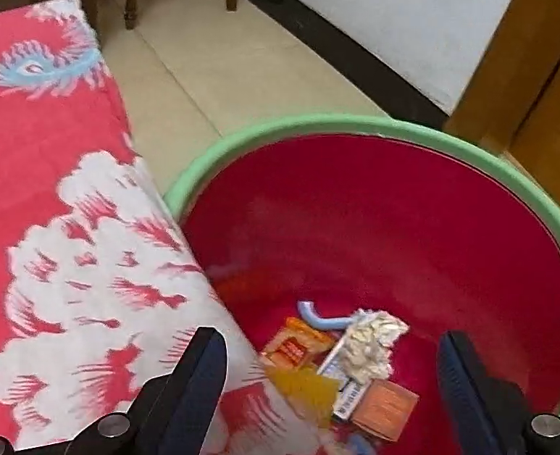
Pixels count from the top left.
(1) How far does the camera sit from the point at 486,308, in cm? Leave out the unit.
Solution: 31.6
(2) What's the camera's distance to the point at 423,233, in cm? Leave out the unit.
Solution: 34.0
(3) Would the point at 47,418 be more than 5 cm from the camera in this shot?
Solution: yes
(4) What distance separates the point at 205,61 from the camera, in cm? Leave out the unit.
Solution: 126.0
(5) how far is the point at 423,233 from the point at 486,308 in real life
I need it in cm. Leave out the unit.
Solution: 7.8
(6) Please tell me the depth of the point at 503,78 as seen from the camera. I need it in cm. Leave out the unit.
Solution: 89.5
